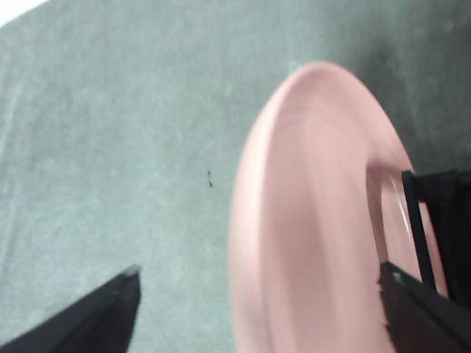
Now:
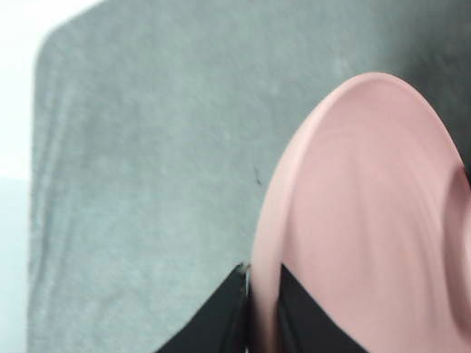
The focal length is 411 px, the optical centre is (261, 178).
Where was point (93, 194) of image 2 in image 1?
[39, 198]
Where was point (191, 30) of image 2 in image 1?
[146, 28]
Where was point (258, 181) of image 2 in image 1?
[210, 183]
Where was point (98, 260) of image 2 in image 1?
[42, 268]
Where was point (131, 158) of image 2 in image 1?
[80, 159]
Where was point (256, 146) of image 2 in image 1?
[209, 147]
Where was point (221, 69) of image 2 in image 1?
[176, 68]
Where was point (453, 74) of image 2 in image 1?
[402, 77]
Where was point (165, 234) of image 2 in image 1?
[113, 239]
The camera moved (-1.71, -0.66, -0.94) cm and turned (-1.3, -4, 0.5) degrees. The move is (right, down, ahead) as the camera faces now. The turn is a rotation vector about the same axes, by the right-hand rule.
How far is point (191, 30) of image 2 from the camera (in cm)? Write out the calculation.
In image 1: (146, 28)
Lens distortion: small
Corrected for the turn = (146, 28) rotated by (1.3, 4, -0.5) degrees = (174, 21)
Disparity in x = 174 - 191 = -17 px
Pixels from centre = 174 - 261 = -87 px
Depth = (focal length * move right - pixels from centre * move ahead) / disparity = (411 * (-1.71) - (-87) * (-0.94)) / (-17) = (-702.81 - 81.78) / (-17) = -784.59 / (-17) = 46.2 cm
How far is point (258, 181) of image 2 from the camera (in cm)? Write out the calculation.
In image 1: (210, 183)
Lens distortion: small
Corrected for the turn = (210, 183) rotated by (1.3, 4, -0.5) degrees = (239, 174)
Disparity in x = 239 - 258 = -19 px
Pixels from centre = 239 - 261 = -22 px
Depth = (focal length * move right - pixels from centre * move ahead) / disparity = (411 * (-1.71) - (-22) * (-0.94)) / (-19) = (-702.81 - 20.68) / (-19) = -723.49 / (-19) = 38.1 cm
